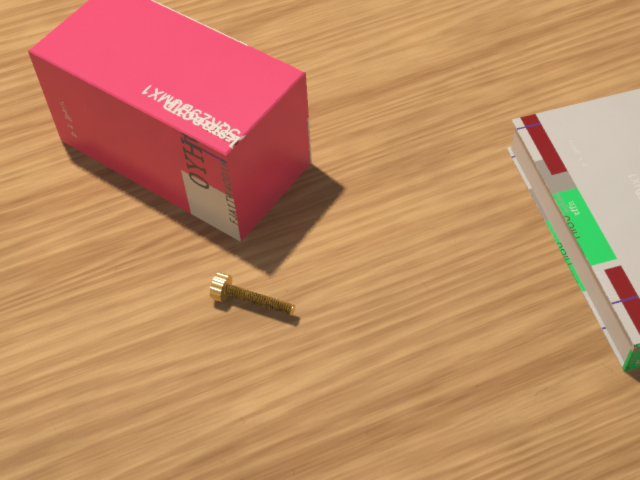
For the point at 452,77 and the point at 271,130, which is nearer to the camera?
the point at 271,130

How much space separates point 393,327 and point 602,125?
0.161 metres

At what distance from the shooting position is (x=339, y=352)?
0.489 meters

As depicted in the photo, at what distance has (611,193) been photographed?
0.510 m

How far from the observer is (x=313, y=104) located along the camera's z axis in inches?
23.09

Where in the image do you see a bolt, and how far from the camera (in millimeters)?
(227,288), 502 millimeters

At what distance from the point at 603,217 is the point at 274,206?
0.566 ft

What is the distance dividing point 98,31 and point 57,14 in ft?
0.433

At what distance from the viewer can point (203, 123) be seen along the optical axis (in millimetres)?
484

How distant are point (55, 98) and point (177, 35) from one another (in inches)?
3.05

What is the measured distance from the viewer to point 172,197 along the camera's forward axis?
0.541 metres

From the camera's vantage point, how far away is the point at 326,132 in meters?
0.573

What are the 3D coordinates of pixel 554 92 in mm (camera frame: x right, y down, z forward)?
(137, -86, 585)

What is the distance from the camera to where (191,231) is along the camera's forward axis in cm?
53.5

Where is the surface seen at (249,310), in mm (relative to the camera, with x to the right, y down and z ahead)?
(-36, 36, 505)

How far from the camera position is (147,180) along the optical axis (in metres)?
0.544

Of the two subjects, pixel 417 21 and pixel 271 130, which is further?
pixel 417 21

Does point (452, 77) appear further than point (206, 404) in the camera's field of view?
Yes
